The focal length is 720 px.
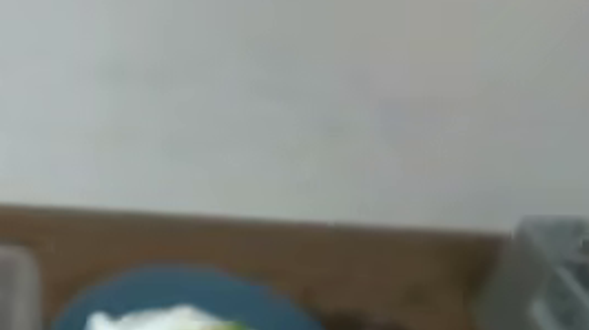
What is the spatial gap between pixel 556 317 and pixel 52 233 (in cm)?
41.4

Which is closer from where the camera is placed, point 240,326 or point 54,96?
point 240,326

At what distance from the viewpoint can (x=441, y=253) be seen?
0.73m

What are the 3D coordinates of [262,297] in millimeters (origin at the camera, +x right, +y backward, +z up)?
(-25, -532, -99)

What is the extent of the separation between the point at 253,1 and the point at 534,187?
36.8cm

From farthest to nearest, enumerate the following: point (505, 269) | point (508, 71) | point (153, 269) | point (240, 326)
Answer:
1. point (508, 71)
2. point (505, 269)
3. point (153, 269)
4. point (240, 326)

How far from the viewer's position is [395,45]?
634 mm

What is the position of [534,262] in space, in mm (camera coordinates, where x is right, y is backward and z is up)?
(189, -599, -79)

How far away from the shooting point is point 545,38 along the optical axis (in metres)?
0.67

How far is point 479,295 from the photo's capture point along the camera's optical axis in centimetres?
68.5

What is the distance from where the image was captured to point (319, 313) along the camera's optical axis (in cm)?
59.8

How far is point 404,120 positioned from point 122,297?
312 millimetres

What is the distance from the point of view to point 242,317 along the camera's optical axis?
1.749 ft

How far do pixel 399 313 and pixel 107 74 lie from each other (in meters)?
0.32

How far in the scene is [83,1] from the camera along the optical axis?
540 millimetres

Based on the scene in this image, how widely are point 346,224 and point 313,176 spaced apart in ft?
0.24

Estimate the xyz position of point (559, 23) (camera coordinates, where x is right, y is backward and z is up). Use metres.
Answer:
(0.224, -0.666, 0.120)

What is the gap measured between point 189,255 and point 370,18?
0.825ft

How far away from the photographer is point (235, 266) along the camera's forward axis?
0.63m

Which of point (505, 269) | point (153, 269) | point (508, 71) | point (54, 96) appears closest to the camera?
point (153, 269)

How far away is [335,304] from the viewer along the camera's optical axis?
62.1 centimetres

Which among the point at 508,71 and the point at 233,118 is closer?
the point at 233,118

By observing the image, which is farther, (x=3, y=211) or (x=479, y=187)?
(x=479, y=187)
